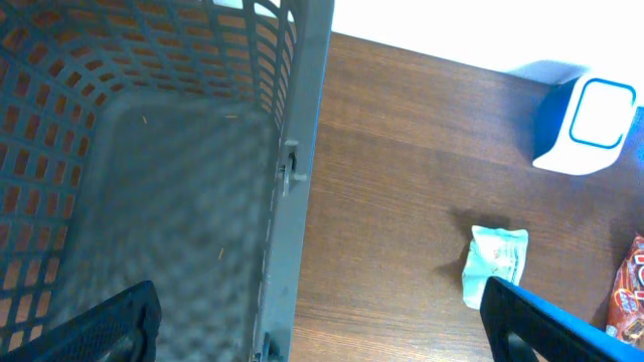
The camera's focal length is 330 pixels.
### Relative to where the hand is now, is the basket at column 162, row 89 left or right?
left

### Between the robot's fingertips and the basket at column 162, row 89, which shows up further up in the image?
the basket at column 162, row 89

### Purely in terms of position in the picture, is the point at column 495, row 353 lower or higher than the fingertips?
lower

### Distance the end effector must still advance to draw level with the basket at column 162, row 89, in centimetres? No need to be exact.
37

